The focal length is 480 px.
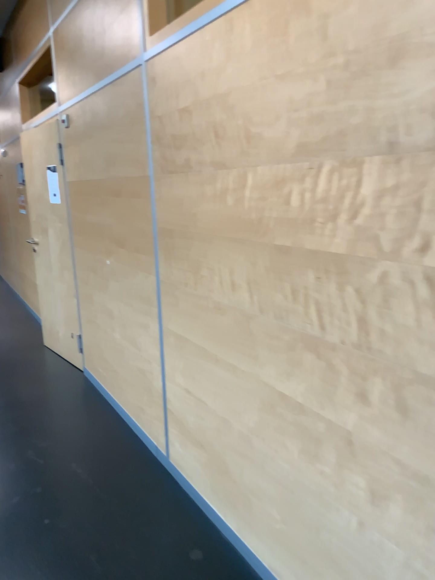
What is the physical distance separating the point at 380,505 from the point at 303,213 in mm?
822

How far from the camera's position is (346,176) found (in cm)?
122

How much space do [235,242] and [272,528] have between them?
1061 mm

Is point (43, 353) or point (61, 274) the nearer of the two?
point (61, 274)

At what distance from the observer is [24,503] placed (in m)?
2.33

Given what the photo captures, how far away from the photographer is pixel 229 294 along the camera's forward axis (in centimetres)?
181

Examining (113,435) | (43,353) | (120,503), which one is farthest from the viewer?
(43,353)

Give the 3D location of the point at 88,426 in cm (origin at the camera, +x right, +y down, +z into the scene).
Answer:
(-82, 91, 307)

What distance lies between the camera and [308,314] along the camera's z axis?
142cm

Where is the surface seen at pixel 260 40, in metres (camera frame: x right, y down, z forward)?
(0.13, -0.72, 1.42)

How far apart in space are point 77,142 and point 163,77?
4.78ft

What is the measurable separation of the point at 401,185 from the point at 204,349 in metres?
1.19

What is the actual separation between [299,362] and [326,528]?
1.70 ft

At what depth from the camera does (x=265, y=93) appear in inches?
57.3

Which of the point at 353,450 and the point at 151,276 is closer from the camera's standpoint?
the point at 353,450

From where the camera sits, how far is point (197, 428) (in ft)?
7.29

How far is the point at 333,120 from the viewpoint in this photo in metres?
1.24

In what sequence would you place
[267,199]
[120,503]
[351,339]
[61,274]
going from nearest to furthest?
[351,339] < [267,199] < [120,503] < [61,274]

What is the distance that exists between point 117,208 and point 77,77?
40.9 inches

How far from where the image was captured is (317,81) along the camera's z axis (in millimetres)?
1264

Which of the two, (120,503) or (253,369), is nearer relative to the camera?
(253,369)

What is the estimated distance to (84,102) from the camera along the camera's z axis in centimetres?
304

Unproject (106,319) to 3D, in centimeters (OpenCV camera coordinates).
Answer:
(-75, 24, 325)
